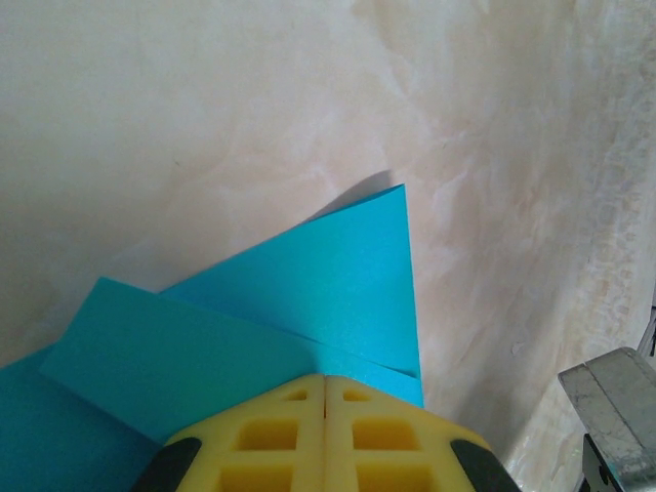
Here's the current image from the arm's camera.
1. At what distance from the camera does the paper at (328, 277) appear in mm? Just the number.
90
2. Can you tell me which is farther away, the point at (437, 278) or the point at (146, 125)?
point at (437, 278)
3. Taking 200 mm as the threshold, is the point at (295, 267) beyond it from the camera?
no
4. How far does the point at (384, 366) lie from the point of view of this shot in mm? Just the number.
107
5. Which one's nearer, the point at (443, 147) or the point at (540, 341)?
point at (443, 147)
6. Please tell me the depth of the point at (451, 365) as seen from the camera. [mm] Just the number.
144
